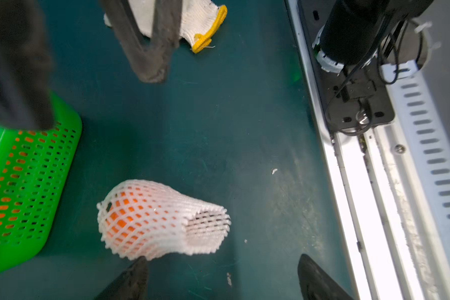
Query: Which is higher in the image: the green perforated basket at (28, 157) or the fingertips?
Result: In the image, the green perforated basket at (28, 157) appears higher than the fingertips.
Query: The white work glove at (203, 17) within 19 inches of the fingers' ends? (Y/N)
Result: Y
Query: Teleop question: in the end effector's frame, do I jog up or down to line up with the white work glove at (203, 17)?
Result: For pointing at the white work glove at (203, 17), the required vertical shift in the gripper's own frame is up.
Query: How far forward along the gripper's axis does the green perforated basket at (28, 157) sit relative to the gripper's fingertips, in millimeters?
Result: Moving straight along its axis, the tool tip reaches the level of the green perforated basket at (28, 157) after 98 millimeters.
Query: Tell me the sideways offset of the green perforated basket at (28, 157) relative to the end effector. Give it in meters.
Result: The side offset from the fingertips to the green perforated basket at (28, 157) works out to 0.206 meters to the left.
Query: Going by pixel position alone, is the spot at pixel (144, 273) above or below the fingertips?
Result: In the picture, the spot at pixel (144, 273) is below the fingertips.
